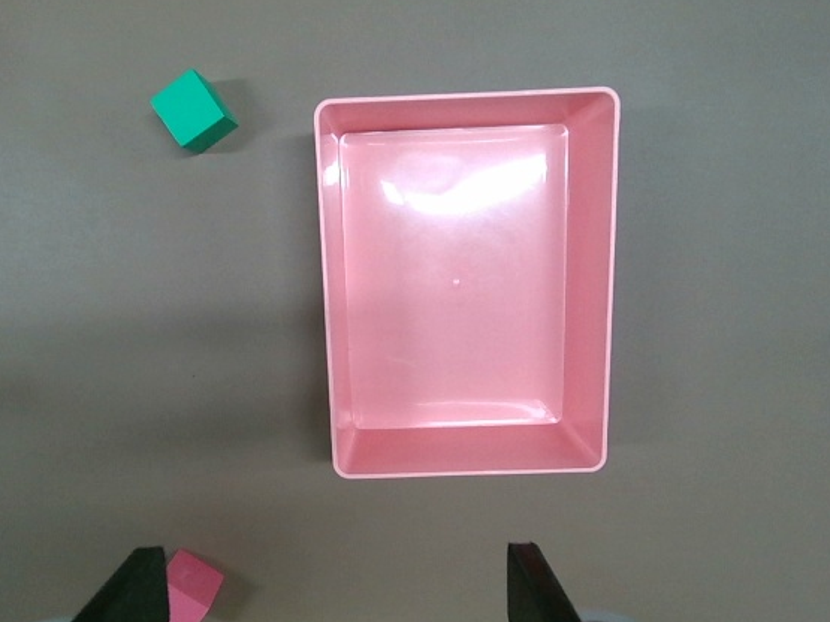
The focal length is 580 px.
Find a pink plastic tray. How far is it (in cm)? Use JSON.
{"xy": [467, 205], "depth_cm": 55.9}
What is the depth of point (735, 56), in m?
0.526
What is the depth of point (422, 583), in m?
0.645
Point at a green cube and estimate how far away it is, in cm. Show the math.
Position in the image: (195, 114)
Opposite edges: (170, 129), (217, 95)
Apparent size = √((217 - 170)² + (129 - 95)²) = 58 px
Actual size ≈ 5.2 cm
Distance from the camera = focal length · actual size / apparent size = 580 · 5.2 / 58 = 52.0 cm
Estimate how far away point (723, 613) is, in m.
0.641
